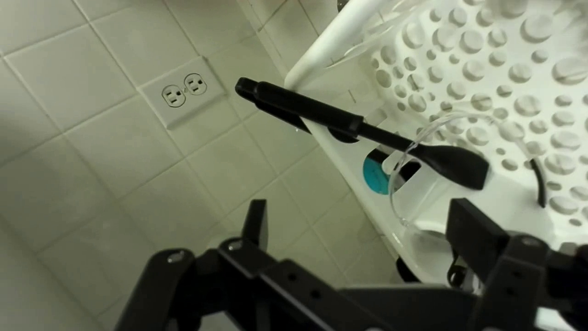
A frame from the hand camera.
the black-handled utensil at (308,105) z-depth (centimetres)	38.4
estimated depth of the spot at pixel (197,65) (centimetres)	53.4
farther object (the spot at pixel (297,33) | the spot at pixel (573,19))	spot at pixel (297,33)
